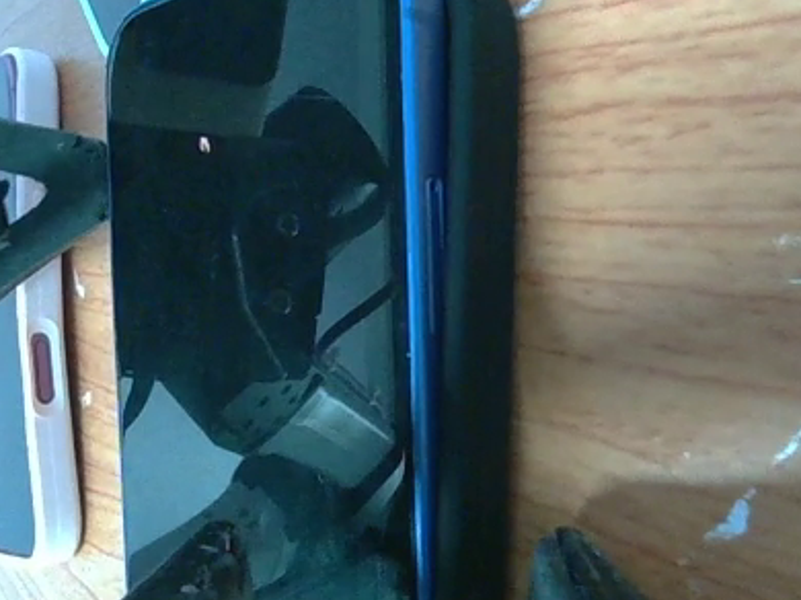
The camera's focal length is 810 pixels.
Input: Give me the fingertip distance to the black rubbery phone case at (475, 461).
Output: ~1.5 cm.
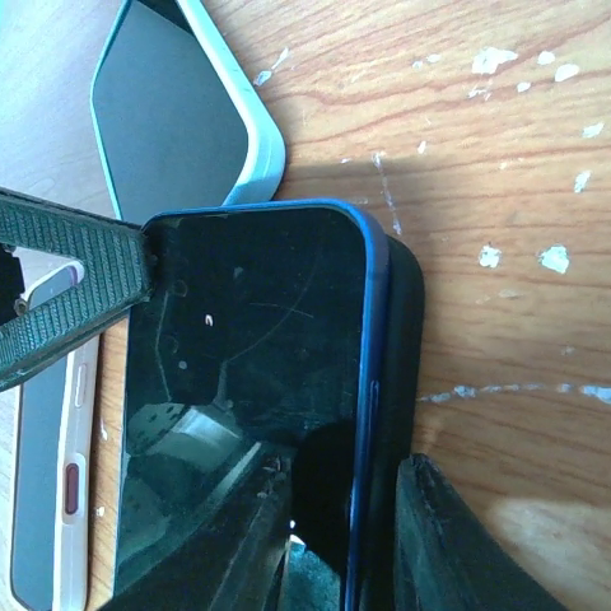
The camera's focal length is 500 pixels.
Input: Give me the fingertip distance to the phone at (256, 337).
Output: ~3.5 cm.
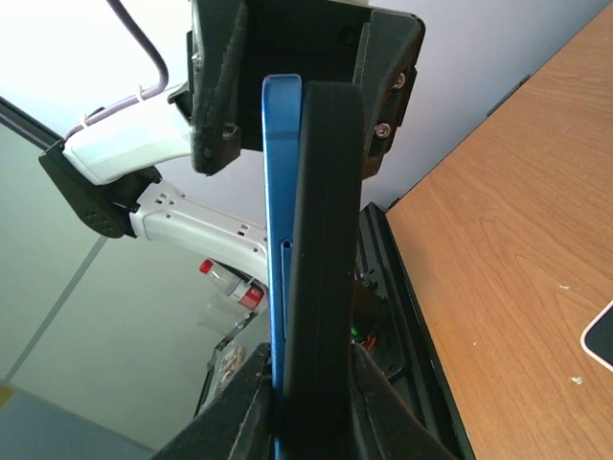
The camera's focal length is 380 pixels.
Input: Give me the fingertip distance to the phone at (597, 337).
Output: ~27.0 cm.
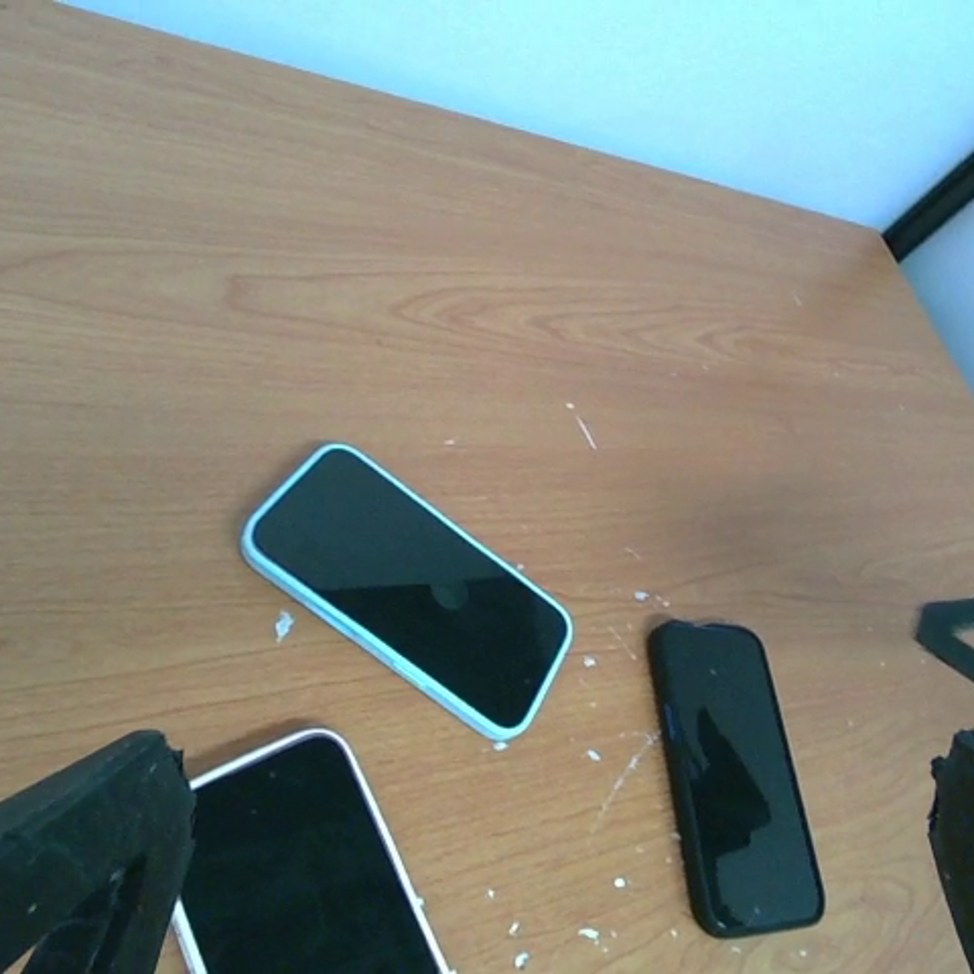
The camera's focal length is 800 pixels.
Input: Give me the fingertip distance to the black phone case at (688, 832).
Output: ~31.1 cm.
